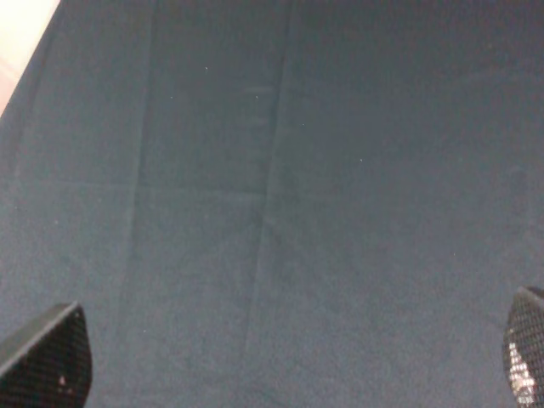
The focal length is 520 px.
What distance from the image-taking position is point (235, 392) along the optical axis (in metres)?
0.333

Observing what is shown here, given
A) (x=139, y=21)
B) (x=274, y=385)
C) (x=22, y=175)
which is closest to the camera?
(x=274, y=385)

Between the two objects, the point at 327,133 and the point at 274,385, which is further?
the point at 327,133

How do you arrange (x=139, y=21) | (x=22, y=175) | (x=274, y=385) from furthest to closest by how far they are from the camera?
(x=139, y=21) → (x=22, y=175) → (x=274, y=385)

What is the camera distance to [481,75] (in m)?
0.491

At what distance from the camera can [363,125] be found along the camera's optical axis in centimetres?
45.3

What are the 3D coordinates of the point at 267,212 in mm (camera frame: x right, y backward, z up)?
(-3, -403, -8)

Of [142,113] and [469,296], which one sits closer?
[469,296]

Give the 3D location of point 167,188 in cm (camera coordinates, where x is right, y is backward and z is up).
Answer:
(-8.2, -40.9, 1.0)

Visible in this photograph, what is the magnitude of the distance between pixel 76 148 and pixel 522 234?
1.180 feet

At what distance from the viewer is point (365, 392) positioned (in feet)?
1.106

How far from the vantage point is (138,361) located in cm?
34.0

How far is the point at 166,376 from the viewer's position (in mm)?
336

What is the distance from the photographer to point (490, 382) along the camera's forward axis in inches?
13.53

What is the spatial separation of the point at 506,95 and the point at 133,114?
336 mm

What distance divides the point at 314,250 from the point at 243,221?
0.058m

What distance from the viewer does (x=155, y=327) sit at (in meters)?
0.352

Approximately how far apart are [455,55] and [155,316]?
0.369 meters

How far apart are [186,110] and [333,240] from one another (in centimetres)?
17.3

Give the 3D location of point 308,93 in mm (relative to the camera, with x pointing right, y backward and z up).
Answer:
(34, -470, 98)

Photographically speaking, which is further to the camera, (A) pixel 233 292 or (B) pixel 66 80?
(B) pixel 66 80

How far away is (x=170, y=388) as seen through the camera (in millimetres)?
332

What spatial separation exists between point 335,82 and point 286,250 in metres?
0.179
